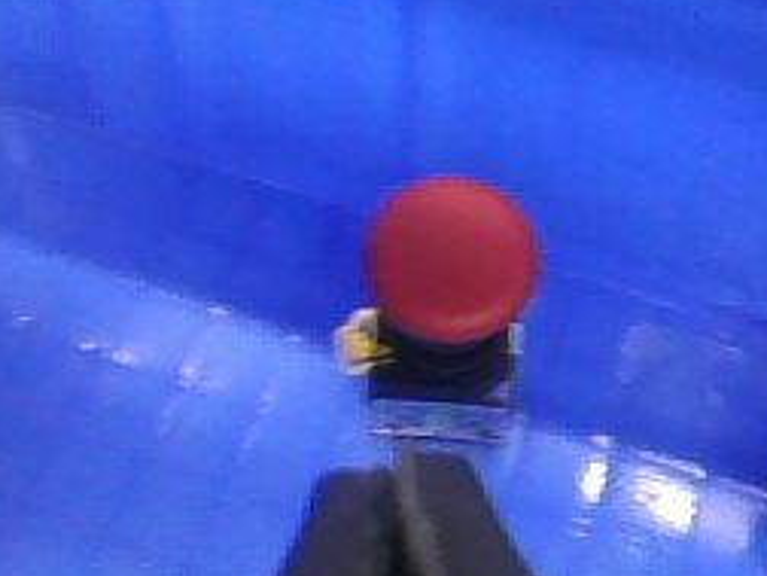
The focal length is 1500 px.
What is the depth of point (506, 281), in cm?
31.4
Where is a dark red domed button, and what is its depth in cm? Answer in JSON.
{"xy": [455, 248], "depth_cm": 31.8}
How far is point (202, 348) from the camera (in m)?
0.39
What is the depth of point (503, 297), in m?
0.31
